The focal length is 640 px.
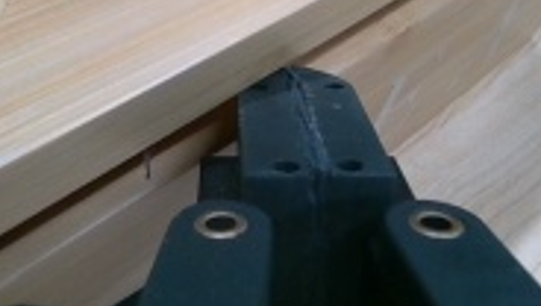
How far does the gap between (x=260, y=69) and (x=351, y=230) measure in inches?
1.05

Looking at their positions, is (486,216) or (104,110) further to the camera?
(486,216)

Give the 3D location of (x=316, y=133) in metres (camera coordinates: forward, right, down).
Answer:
(0.084, 0.006, -0.003)

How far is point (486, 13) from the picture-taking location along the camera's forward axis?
0.574 ft

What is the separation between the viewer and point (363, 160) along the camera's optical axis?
80mm

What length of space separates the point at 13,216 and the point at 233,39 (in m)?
0.034

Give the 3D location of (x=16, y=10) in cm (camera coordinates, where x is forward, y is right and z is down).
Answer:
(7.7, -3.2, -1.8)

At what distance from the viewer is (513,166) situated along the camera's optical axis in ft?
0.712

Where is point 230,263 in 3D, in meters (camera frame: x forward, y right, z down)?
(0.066, -0.004, 0.011)

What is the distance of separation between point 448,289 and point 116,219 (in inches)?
1.84

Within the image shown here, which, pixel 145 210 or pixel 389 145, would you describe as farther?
pixel 389 145

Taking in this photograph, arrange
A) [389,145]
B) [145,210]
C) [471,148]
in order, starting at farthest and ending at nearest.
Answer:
[471,148] → [389,145] → [145,210]

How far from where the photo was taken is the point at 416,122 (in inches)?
8.00

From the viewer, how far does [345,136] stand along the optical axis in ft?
0.277

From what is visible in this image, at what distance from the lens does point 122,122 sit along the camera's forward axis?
0.245 feet

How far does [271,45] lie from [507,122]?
0.530 ft

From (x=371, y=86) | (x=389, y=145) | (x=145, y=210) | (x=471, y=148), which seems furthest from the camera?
(x=471, y=148)

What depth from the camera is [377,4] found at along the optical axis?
0.109 m

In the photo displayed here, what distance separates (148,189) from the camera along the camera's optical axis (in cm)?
9.2

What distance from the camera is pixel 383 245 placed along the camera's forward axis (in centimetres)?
7.3

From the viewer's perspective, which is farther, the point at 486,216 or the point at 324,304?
the point at 486,216

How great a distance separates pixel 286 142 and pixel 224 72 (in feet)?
0.041
